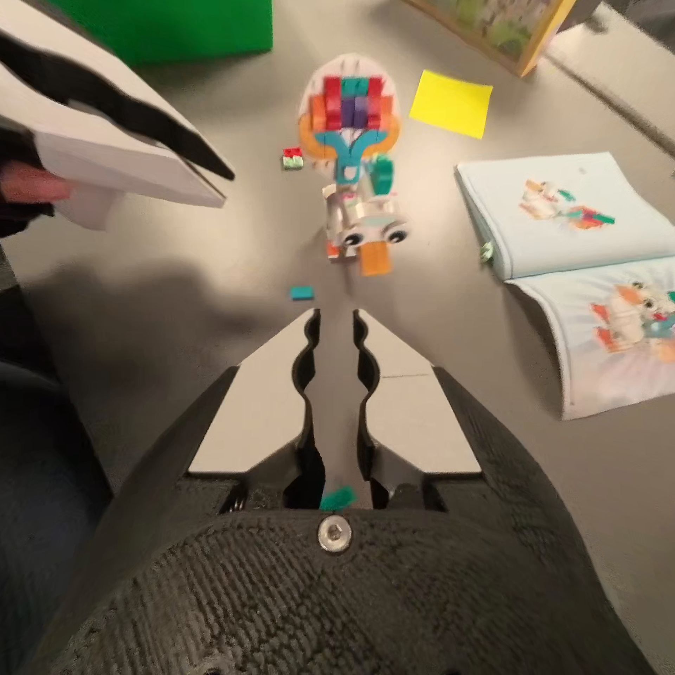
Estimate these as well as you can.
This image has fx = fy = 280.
Does the spot at pixel (604, 301) or the spot at pixel (72, 424) sit farther from the camera?
spot at pixel (604, 301)

Does the spot at pixel (341, 63) or the spot at pixel (534, 334) sit farther from the camera?
spot at pixel (534, 334)

Does the spot at pixel (248, 182) or the spot at pixel (78, 367) sit farther from the camera?
spot at pixel (248, 182)

